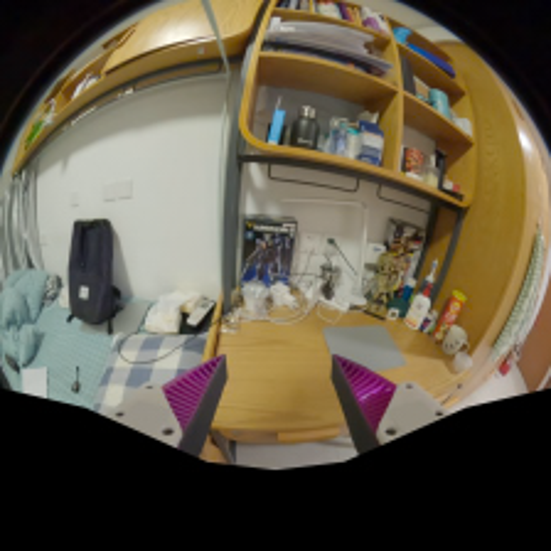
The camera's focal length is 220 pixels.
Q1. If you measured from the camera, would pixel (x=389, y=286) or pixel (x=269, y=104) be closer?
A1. Of pixel (x=389, y=286) and pixel (x=269, y=104), the one in front from the camera's view is pixel (x=269, y=104).

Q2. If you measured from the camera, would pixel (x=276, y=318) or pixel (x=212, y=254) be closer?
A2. Of pixel (x=276, y=318) and pixel (x=212, y=254), the one in front from the camera's view is pixel (x=276, y=318).

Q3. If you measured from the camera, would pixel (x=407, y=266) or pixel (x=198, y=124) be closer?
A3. Of pixel (x=407, y=266) and pixel (x=198, y=124), the one in front from the camera's view is pixel (x=198, y=124).

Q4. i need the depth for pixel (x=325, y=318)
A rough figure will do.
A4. Looking through the camera, pixel (x=325, y=318) is about 0.77 m away.

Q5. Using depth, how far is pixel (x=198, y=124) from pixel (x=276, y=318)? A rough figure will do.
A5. The vector from pixel (x=198, y=124) to pixel (x=276, y=318) has a length of 0.80 m.

